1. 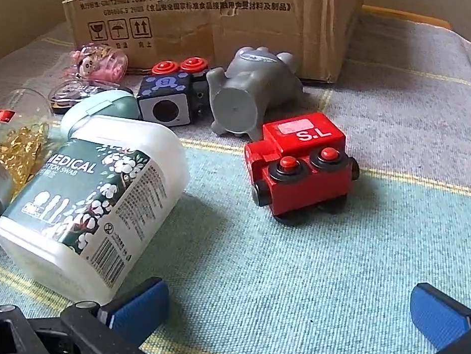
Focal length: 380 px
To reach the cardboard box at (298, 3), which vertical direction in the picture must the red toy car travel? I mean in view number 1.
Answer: Up.
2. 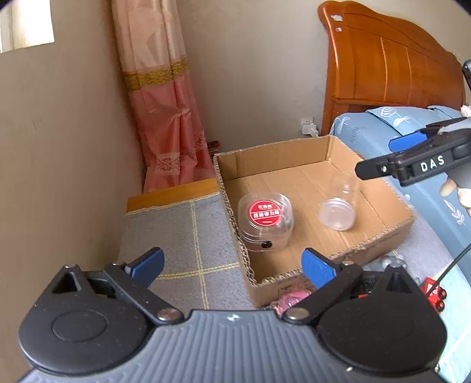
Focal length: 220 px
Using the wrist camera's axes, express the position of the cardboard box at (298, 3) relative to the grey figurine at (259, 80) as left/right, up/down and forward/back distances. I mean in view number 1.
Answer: 2.4 centimetres to the right, then 6.9 centimetres up, then 3.1 centimetres forward.
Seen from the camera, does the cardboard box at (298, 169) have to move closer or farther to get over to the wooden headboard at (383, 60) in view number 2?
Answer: Farther.
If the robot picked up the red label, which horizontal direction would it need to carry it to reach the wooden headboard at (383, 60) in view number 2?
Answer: Right.
